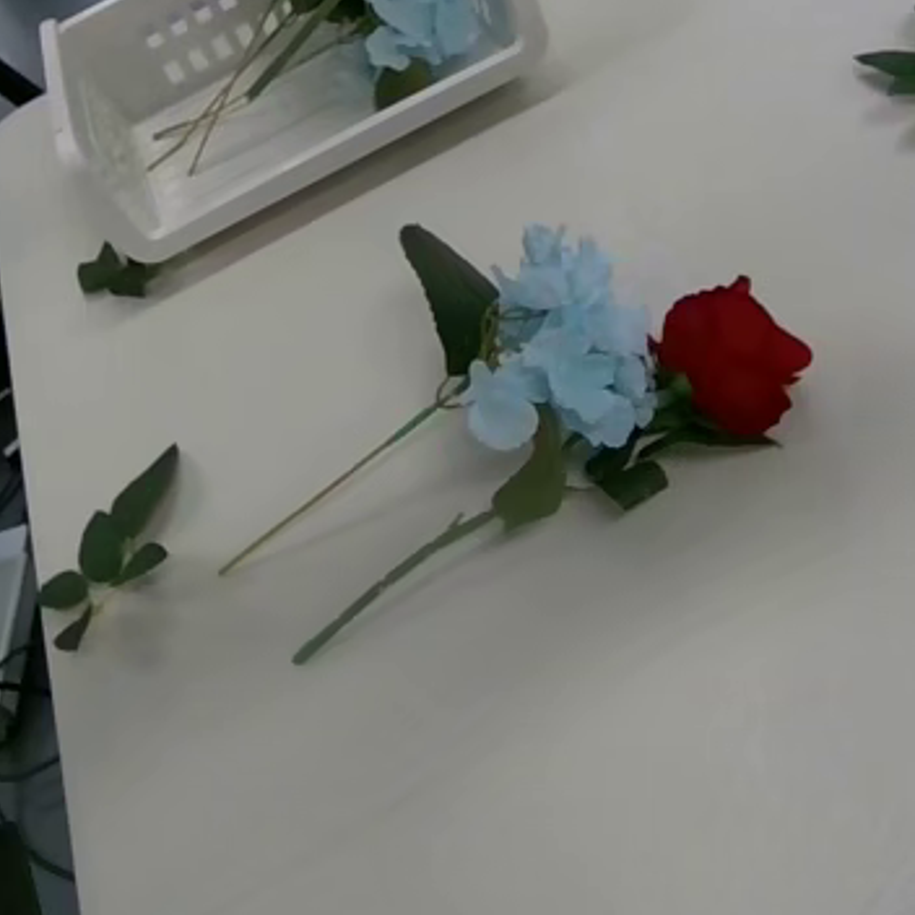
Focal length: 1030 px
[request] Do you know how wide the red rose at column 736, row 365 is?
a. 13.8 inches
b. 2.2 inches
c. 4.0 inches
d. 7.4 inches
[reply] b
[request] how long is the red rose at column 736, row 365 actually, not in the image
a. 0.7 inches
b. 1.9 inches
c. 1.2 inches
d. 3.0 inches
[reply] d
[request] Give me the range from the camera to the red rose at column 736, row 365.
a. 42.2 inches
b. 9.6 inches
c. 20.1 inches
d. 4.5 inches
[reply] c
